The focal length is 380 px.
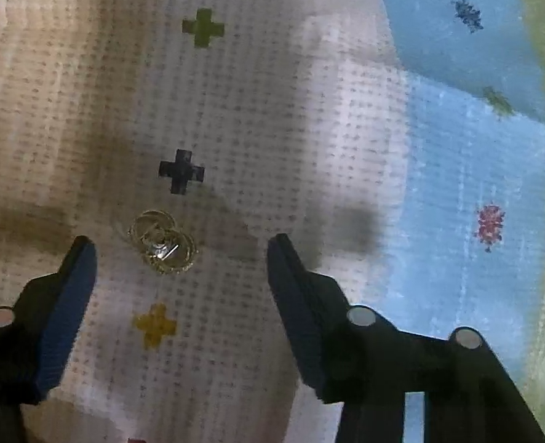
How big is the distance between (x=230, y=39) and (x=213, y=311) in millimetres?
102

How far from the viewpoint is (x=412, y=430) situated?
0.143m

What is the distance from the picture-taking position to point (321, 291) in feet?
0.306

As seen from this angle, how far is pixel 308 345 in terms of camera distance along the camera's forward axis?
0.086 metres

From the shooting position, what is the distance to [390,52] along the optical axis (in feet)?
0.486

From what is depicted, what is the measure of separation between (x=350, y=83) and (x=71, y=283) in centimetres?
12.1

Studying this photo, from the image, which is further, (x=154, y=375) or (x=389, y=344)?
(x=154, y=375)

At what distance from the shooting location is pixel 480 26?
0.170 m

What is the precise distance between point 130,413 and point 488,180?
0.177m

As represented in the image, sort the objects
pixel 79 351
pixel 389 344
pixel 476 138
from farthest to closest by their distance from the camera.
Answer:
1. pixel 476 138
2. pixel 79 351
3. pixel 389 344

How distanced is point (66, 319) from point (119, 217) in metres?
0.051

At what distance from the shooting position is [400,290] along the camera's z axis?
0.472ft

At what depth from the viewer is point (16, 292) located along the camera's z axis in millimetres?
114

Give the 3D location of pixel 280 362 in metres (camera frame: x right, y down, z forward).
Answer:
(0.005, 0.051, 0.132)

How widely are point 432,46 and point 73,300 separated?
0.179 meters

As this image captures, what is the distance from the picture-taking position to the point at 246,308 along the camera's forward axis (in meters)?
0.131

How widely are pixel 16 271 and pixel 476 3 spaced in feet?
0.869

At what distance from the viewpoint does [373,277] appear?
0.141 metres

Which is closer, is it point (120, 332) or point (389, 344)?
point (389, 344)

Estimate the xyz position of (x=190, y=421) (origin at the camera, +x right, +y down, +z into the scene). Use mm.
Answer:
(-26, 75, 125)

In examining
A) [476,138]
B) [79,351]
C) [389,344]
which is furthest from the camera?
[476,138]

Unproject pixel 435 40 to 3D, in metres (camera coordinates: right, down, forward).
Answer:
(0.084, -0.082, 0.159)
